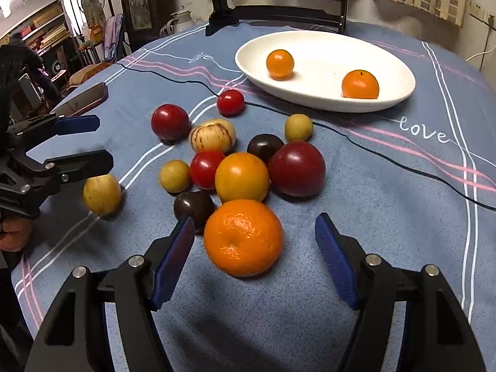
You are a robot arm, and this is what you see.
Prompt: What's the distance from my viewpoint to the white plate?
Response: 0.320 m

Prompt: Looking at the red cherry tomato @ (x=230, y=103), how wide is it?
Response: 0.031 m

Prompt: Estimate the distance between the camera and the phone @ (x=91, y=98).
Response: 0.313 m

